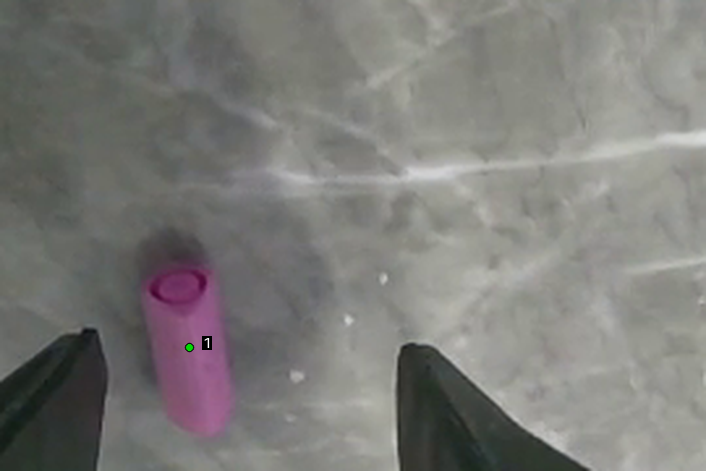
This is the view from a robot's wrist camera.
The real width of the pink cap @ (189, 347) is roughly 1.2 centimeters.
